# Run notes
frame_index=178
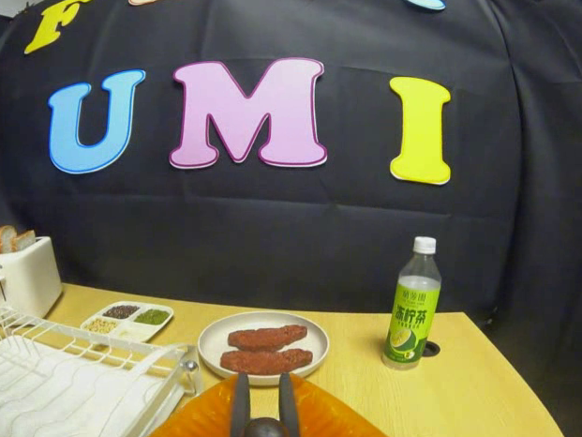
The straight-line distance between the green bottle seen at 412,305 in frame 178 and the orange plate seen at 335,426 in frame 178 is 32 cm.
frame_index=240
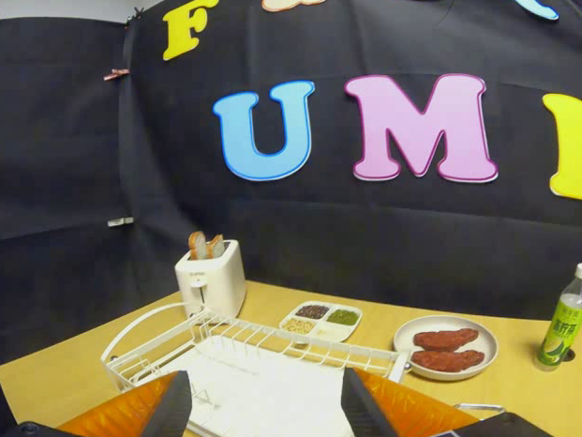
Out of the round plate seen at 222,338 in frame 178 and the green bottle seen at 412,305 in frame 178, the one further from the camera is the round plate.
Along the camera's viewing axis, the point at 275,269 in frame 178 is 69 cm out.
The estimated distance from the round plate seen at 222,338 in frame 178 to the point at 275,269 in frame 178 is 25 cm.
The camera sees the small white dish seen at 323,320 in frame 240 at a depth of 63 cm.
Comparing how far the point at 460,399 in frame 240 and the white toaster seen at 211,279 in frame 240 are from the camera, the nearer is the point at 460,399 in frame 240.
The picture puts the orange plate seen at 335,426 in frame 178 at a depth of 8 cm.
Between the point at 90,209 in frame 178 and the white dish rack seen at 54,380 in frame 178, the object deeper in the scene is the point at 90,209 in frame 178.
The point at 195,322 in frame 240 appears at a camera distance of 55 cm.
